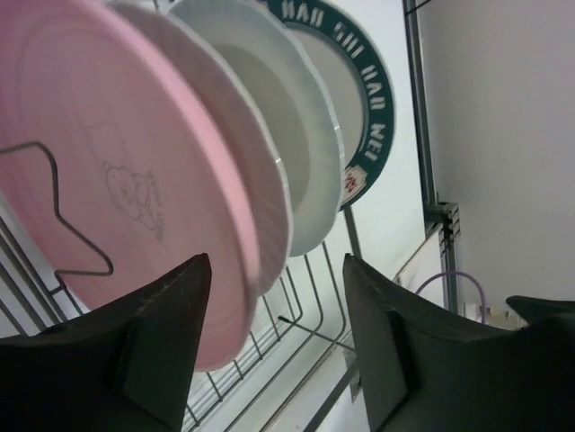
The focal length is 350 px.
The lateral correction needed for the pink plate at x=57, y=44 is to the left.
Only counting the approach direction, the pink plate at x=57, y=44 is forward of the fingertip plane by 62 mm.
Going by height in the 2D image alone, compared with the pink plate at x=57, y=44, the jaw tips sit lower.
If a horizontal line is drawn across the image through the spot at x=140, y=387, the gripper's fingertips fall above it.
